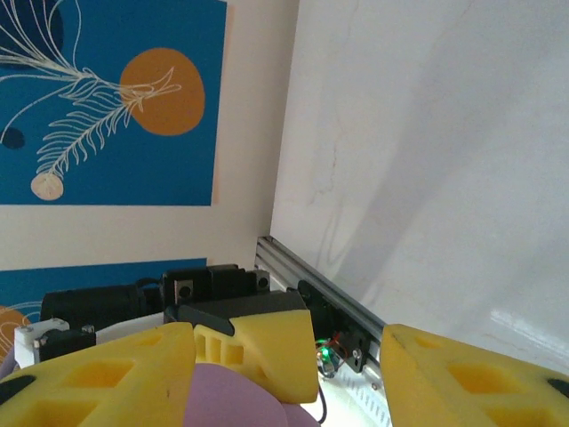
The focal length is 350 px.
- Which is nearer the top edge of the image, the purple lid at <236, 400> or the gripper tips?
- the gripper tips
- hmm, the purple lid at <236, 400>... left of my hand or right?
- left
